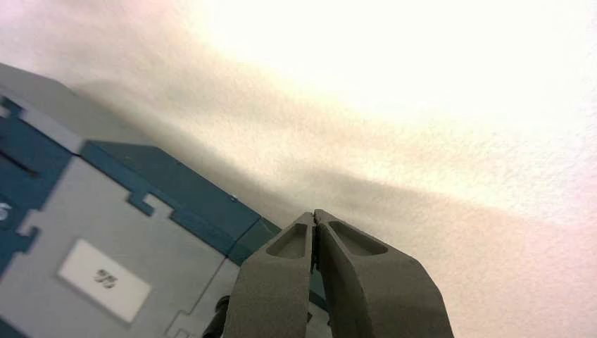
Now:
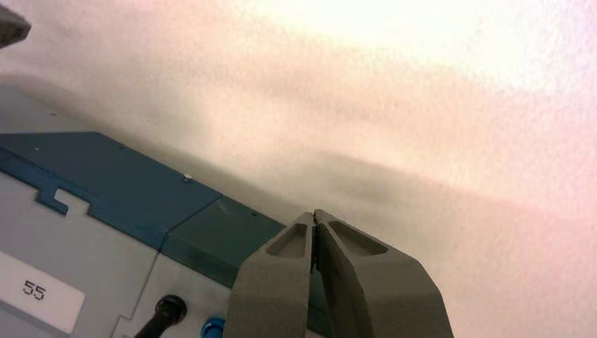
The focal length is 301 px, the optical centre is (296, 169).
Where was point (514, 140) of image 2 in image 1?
[428, 257]
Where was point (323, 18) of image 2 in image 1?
[266, 163]
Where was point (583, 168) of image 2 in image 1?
[485, 278]
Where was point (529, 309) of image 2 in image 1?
out of view
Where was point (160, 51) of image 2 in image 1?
hidden
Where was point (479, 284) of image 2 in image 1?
out of view
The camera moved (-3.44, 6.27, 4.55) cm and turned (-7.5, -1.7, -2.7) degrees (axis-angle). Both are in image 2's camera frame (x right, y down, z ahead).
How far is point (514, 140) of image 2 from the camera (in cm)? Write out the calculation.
Same point in image 1: (428, 257)
Lens distortion: small
With the camera's turn undone = (428, 257) rotated by (7.5, 1.7, 2.7) degrees = (431, 223)
Disparity in x = 431 - 514 = -83 px
Pixels from centre = 431 - 296 = 135 px
Depth = (focal length * move right - pixels from centre * move ahead) / disparity = (301 * (-3.44) - 135 * 4.55) / (-83) = (-1035.44 - 614.25) / (-83) = -1649.69 / (-83) = 19.9 cm
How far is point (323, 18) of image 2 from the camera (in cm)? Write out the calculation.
Same point in image 1: (266, 163)
Lens distortion: small
With the camera's turn undone = (266, 163) rotated by (7.5, 1.7, 2.7) degrees = (276, 122)
Disparity in y = 122 - 18 = 104 px
Pixels from centre = 122 - 169 = -47 px
Depth = (focal length * move down - pixels from centre * move ahead) / disparity = (301 * 6.27 - (-47) * 4.55) / 104 = (1887.27 - (-213.85)) / 104 = 2101.12 / 104 = 20.2 cm
